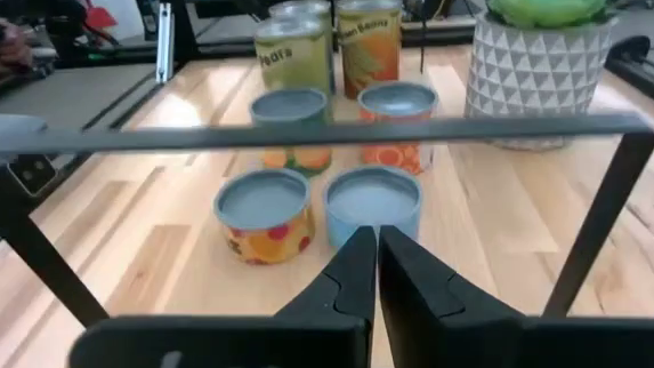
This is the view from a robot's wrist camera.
Operator: How far is the spot at [107, 61] from where the picture was taken in millimetres? Digits only.
Robot: 849
Operator: What's the distance from my viewpoint to the spot at [74, 12] in millimetres? Digits only.
Robot: 799
Operator: how much behind the spot at [410, 260] is the spot at [221, 9]
I need it in millimetres. Digits only.
Robot: 981
Operator: Is the spot at [581, 212] farther from the camera than the spot at [160, 305], or is it the other way around?
Robot: spot at [581, 212]
Operator: Can you measure the spot at [284, 54] to the spot at [160, 305] in millimetres? Digits only.
Robot: 229
Operator: Is the camera more than 800 mm away from the spot at [284, 54]? (yes/no)
Robot: no
Operator: Compute the norm of the vector from the spot at [74, 12] to the spot at [221, 9]. I need it in millimetres. Digits only.
Robot: 376
